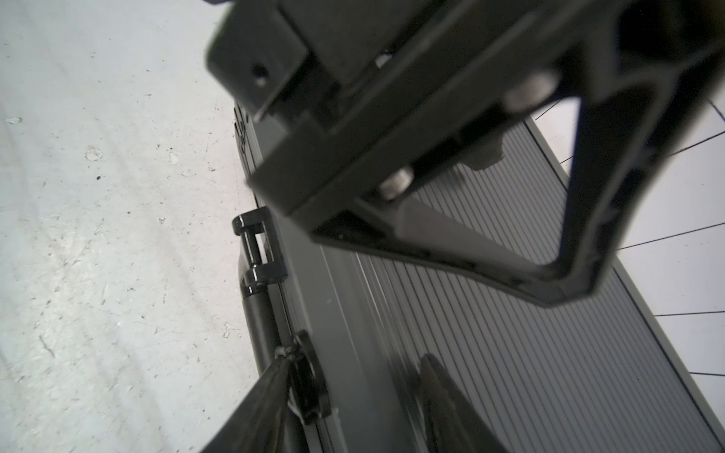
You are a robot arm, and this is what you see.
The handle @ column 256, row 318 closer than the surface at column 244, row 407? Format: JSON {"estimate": false}
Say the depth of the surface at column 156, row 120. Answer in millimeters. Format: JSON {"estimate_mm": 196}
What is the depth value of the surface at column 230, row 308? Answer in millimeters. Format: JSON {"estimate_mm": 169}
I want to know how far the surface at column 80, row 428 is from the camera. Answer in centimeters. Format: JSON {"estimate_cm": 12.7}
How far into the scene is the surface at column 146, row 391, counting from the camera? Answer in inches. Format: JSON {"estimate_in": 5.5}
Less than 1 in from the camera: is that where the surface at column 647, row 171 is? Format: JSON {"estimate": false}
